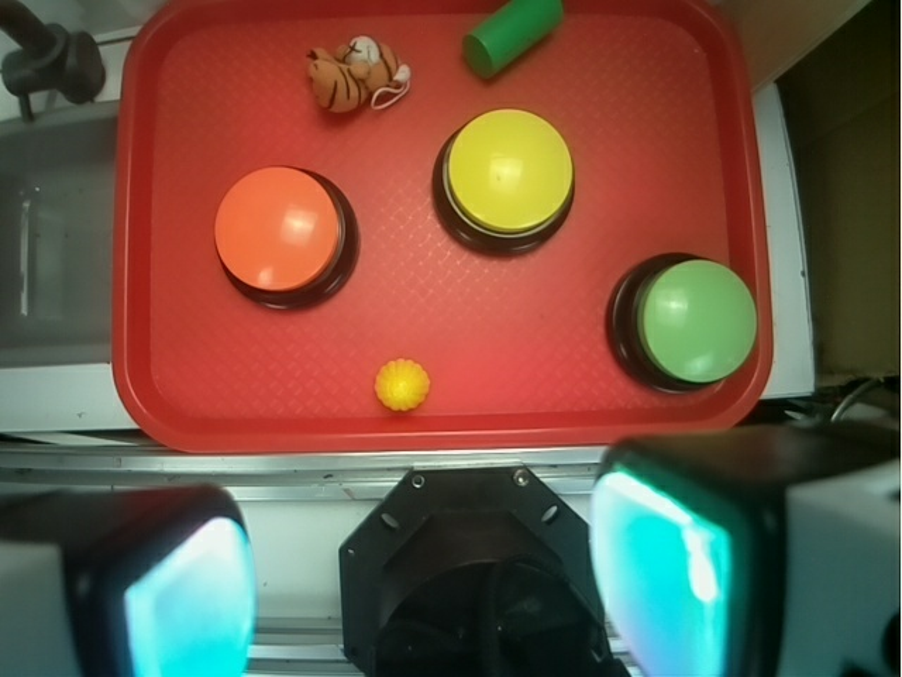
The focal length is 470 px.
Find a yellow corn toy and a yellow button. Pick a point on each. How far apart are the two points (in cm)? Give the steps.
Yellow corn toy: pixel (402, 384), depth: about 26.3 cm
Yellow button: pixel (509, 174), depth: about 25.1 cm
Offset across the image: about 12.9 cm
Depth offset = 26.3 - 25.1 = 1.2 cm
Total distance = sqrt(offset across the image^2 + depth offset^2) = sqrt(12.9^2 + 1.2^2) = 13.0 cm
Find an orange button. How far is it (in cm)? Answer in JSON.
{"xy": [279, 230], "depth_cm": 24.9}
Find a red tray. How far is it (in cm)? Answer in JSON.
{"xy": [565, 351], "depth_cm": 28.3}
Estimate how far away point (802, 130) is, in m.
0.29
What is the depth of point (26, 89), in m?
0.27
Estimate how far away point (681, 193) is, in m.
0.29
